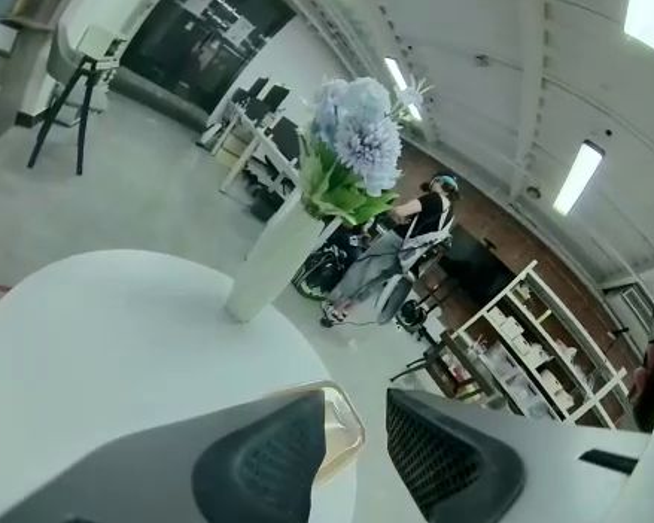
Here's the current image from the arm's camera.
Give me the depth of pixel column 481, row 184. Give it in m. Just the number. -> 3.73
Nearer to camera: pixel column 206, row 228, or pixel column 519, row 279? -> pixel column 206, row 228
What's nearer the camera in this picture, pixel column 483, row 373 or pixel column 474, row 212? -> pixel column 483, row 373
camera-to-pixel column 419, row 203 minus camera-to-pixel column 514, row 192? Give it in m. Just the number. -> -1.53
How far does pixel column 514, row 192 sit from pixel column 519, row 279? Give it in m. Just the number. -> 1.53
